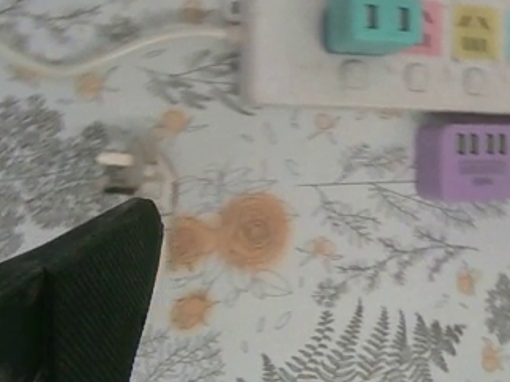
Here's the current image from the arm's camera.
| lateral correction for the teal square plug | 1.2 centimeters right |
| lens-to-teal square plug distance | 31.2 centimeters |
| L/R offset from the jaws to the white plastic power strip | 8.0 centimeters right |
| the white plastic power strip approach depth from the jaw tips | 20.7 centimeters |
